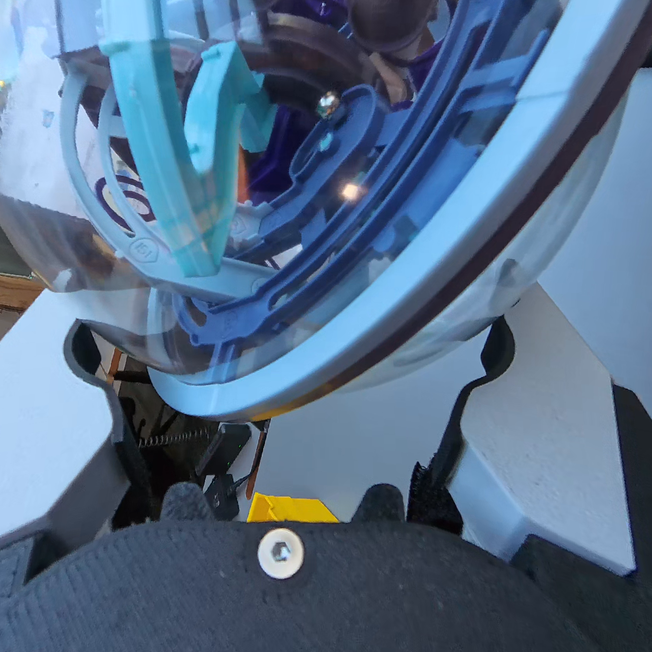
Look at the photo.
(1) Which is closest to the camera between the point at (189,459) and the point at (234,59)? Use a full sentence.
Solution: From the camera's viewpoint, the closer of the point at (189,459) and the point at (234,59) is the point at (234,59).
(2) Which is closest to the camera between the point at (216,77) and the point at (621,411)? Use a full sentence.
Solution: From the camera's viewpoint, the closer of the point at (216,77) and the point at (621,411) is the point at (216,77).
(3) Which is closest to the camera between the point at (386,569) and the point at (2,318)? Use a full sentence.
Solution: From the camera's viewpoint, the closer of the point at (386,569) and the point at (2,318) is the point at (386,569).
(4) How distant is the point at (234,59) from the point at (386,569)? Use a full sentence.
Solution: From the point at (386,569) to the point at (234,59) it is 3.1 in.
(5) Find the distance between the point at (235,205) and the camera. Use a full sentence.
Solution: The point at (235,205) has a depth from the camera of 2.7 in.
